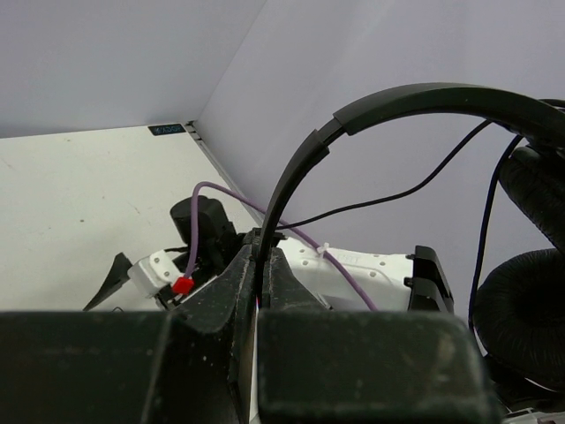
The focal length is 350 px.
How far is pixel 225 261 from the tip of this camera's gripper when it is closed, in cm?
34.3

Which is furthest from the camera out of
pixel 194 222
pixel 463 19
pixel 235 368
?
pixel 463 19

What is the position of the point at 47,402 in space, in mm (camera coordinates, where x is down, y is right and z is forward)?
(16, -20, 29)

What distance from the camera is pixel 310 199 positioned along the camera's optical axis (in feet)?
2.936

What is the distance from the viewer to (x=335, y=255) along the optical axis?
0.449 metres

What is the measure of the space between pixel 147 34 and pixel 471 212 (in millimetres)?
738

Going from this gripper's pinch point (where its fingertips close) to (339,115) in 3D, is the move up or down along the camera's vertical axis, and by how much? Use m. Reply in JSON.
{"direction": "up", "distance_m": 0.049}

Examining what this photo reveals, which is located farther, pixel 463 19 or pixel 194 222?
pixel 463 19

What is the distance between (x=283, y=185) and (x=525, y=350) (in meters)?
0.132

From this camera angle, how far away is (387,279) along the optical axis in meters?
0.408

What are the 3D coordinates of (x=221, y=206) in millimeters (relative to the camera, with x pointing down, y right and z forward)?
(-13, -76, 480)

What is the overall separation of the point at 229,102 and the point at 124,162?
332 millimetres

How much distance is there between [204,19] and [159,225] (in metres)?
0.453

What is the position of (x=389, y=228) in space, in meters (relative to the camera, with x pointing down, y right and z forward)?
(0.030, 0.262, 0.798)

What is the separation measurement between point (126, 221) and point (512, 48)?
0.779 m

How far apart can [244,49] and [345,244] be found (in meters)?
0.558

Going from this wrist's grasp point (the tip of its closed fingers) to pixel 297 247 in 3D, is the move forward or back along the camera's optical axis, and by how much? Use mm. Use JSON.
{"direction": "forward", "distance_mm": 321}

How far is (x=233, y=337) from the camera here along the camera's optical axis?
0.229 feet

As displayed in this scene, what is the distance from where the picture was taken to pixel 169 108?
90.7 cm

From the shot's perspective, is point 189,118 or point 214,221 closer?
point 214,221

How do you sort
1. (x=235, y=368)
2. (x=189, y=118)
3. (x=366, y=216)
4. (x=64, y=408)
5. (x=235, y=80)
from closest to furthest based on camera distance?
(x=64, y=408) → (x=235, y=368) → (x=366, y=216) → (x=235, y=80) → (x=189, y=118)

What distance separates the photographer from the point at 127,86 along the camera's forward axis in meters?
0.755

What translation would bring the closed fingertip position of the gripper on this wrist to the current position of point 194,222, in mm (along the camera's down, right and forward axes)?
(-8, -99, 297)

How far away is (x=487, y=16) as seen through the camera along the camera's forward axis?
1.948ft

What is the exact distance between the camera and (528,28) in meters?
0.568

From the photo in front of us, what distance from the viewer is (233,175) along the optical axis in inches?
39.96
